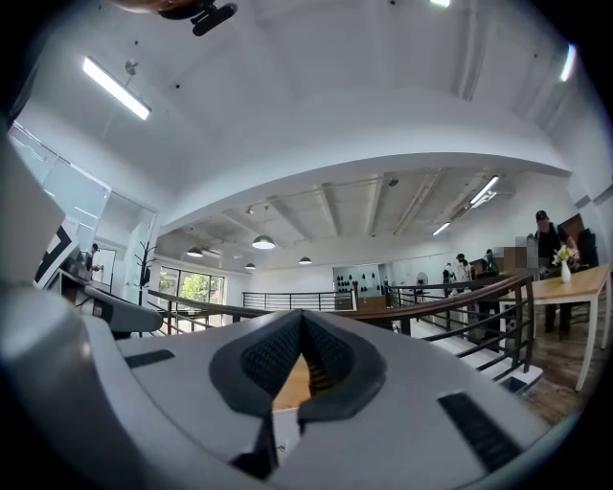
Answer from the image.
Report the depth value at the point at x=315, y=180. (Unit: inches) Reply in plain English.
Looking through the camera, the point at x=315, y=180 is about 57.1 in away.
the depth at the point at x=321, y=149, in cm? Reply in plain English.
The range from the camera to the point at x=321, y=149 is 137.5 cm.
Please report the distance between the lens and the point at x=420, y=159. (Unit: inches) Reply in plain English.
The point at x=420, y=159 sits 42.3 in from the camera.
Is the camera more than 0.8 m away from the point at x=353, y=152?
yes
